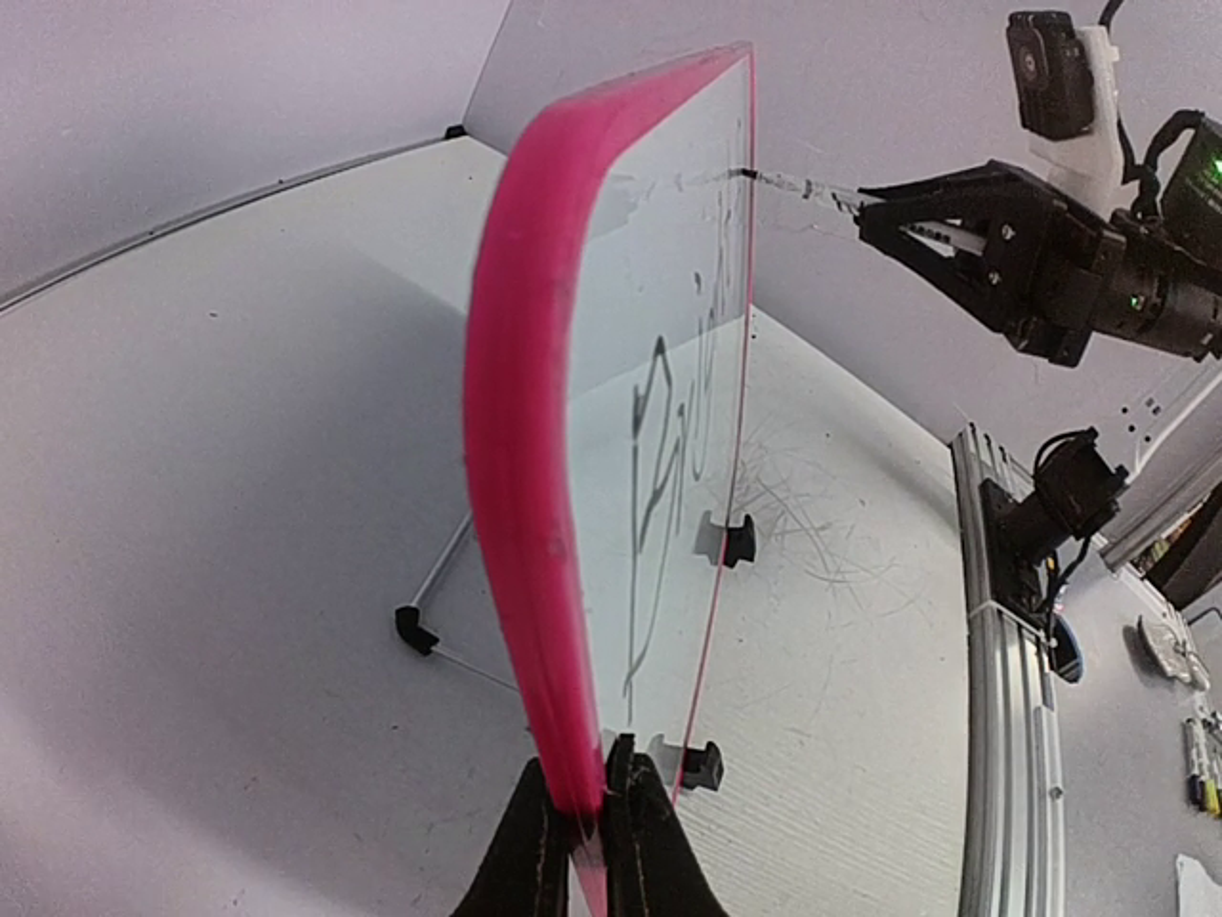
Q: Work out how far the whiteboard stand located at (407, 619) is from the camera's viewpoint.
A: 11.6 in
